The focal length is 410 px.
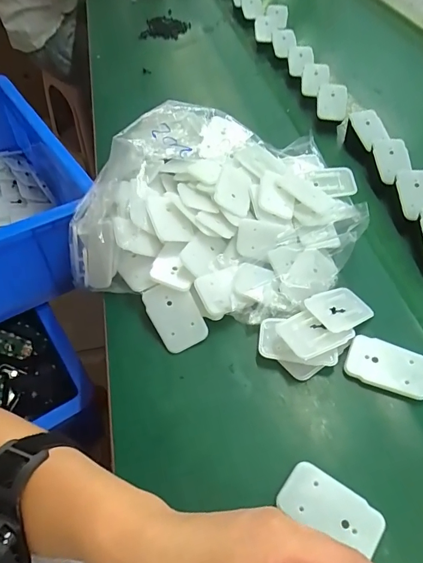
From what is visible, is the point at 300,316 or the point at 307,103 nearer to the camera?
the point at 300,316

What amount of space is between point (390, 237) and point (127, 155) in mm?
310

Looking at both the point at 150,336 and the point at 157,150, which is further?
the point at 157,150

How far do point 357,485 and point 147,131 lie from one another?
1.348 ft

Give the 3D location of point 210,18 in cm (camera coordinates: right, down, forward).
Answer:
(-0.3, -56.9, 87.7)

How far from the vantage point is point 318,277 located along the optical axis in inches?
15.99

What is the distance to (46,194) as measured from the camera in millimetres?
613

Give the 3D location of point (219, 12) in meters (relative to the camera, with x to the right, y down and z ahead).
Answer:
(0.018, -0.588, 0.886)

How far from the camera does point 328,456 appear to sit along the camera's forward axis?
0.32 metres

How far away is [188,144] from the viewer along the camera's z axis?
1.599 ft

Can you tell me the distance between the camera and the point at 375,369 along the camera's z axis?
1.156ft

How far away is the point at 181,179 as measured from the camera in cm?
47.3

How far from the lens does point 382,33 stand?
1145mm

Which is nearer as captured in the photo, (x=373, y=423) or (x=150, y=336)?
(x=373, y=423)

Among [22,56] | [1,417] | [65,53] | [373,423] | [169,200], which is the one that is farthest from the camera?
[22,56]

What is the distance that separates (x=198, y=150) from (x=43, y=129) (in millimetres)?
242

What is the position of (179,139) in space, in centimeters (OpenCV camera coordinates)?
(-3.9, -17.0, 48.5)

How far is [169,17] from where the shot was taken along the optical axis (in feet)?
2.48

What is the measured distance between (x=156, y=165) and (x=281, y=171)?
0.15m

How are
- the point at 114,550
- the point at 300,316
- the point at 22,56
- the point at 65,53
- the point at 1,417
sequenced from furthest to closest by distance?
the point at 22,56, the point at 65,53, the point at 300,316, the point at 1,417, the point at 114,550

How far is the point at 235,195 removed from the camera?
0.44m

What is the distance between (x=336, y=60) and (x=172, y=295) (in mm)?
1251

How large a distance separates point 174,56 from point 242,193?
0.46 meters
